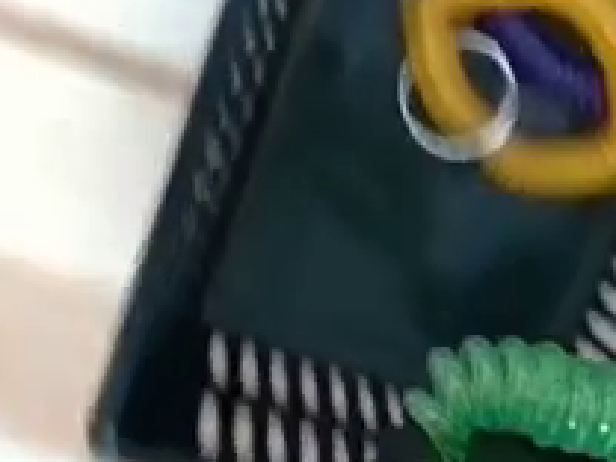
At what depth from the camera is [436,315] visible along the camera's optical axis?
0.216 m

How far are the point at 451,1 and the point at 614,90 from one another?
3.8 centimetres

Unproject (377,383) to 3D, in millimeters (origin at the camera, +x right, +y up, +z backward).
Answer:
(16, -35, -217)

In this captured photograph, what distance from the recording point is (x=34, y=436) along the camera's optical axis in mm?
221

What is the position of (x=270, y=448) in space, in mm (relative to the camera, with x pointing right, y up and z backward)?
(-7, -41, -179)

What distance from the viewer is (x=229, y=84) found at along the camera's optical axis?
0.504 ft

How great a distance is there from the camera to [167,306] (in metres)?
0.164

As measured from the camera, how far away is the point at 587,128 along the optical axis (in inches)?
7.97

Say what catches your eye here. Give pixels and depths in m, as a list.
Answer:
- black slotted plastic basket (270,256): 0.210 m

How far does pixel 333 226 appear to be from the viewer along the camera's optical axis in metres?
0.209

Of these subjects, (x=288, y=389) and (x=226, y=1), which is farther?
(x=288, y=389)

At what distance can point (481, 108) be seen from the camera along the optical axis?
20.1 centimetres

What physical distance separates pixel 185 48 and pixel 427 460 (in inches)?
5.08

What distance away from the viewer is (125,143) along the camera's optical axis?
0.676 feet

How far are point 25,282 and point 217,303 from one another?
4.2 centimetres

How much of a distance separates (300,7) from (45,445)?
11.4 centimetres
